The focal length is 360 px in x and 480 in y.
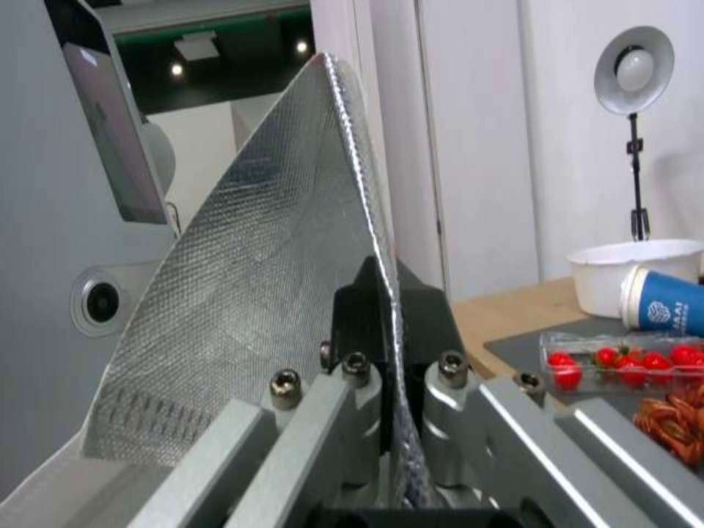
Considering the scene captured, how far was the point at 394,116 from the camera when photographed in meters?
1.393

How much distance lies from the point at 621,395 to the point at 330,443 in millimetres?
504

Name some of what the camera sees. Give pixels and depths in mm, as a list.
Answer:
- foil-lined wall (264, 293): 162 mm

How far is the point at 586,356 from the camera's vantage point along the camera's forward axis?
1.684ft

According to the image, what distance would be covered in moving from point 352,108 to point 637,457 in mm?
105

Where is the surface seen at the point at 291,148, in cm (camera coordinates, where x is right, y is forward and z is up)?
(-2.6, 14.8, 3.7)

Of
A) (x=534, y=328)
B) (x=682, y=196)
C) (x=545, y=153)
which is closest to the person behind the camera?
(x=534, y=328)

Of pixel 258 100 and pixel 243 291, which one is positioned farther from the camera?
pixel 258 100

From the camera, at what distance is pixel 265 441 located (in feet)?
0.255

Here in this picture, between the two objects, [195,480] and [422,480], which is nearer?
[195,480]

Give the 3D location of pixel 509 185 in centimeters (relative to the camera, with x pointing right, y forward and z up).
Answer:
(61.1, 140.1, 23.7)

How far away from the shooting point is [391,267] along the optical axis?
114 mm

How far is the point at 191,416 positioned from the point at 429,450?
0.364ft

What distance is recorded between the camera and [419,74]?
137.8 centimetres

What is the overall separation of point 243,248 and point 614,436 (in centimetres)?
13.3

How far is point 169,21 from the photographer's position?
353.3 cm

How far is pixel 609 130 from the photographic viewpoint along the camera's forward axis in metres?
1.054

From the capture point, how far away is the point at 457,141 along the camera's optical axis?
1.373 m
